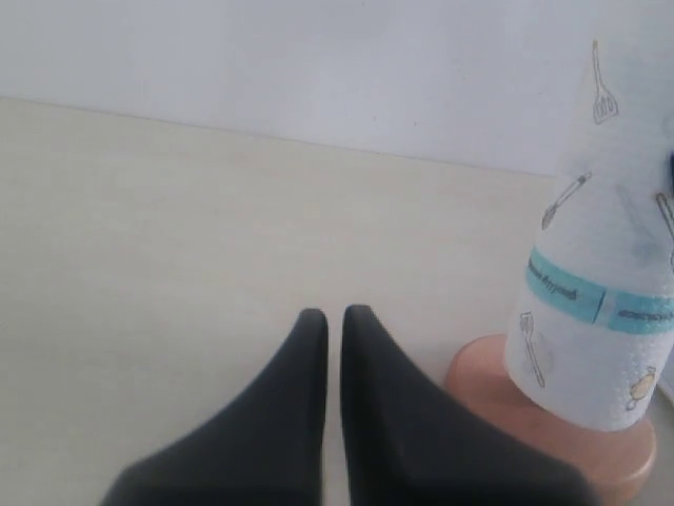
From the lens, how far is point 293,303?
41.0cm

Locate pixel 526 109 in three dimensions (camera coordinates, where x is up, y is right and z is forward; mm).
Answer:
(147, 234, 640)

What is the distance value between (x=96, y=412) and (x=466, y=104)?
518 millimetres

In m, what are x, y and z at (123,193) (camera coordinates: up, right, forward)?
(0.035, -0.205, 0.507)

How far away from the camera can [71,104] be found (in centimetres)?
65.0

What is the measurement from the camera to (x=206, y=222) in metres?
0.487

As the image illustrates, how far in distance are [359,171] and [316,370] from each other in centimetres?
55.2

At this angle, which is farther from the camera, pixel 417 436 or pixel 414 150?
pixel 414 150

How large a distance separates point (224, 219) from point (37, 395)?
0.743 feet

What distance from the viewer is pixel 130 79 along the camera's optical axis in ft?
2.067

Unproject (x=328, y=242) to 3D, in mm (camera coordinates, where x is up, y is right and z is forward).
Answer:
(-13, -7, 489)

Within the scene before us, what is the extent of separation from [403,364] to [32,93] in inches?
27.54

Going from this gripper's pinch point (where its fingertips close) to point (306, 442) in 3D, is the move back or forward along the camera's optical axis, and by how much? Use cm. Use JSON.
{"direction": "back", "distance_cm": 5.6}

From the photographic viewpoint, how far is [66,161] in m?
0.541

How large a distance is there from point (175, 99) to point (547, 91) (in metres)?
0.452

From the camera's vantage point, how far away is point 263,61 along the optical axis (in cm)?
61.4

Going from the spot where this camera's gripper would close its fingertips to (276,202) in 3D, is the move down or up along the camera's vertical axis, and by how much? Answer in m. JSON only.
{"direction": "up", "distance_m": 0.059}

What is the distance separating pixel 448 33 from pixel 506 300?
1.043 feet

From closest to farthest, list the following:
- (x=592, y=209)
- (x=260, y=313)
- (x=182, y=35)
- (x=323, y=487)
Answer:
(x=592, y=209), (x=323, y=487), (x=260, y=313), (x=182, y=35)

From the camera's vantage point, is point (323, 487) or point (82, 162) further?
point (82, 162)

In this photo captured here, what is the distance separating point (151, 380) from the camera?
12.93 inches

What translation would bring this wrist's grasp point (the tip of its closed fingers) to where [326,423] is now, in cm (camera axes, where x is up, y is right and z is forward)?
(-9.0, -0.7, 20.7)

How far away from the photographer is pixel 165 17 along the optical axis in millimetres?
589

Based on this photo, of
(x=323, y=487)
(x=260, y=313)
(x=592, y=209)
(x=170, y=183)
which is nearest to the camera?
(x=592, y=209)

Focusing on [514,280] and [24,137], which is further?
[24,137]

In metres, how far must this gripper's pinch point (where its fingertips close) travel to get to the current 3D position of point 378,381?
0.038

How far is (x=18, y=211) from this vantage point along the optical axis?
17.96 inches
